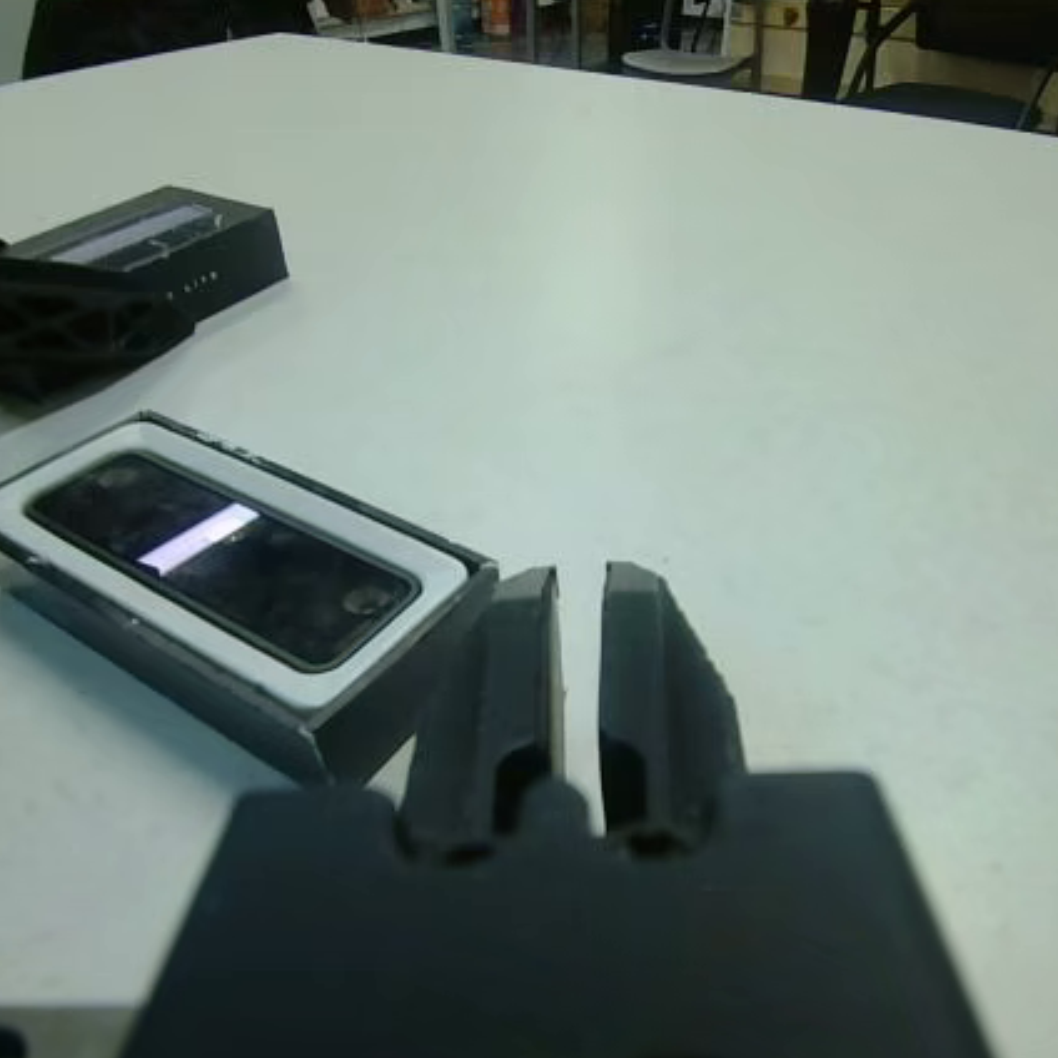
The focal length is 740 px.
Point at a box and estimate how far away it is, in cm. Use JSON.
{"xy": [328, 722], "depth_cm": 11.6}
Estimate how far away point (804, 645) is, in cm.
15.6
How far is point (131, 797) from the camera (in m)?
0.13
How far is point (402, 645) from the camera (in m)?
0.13
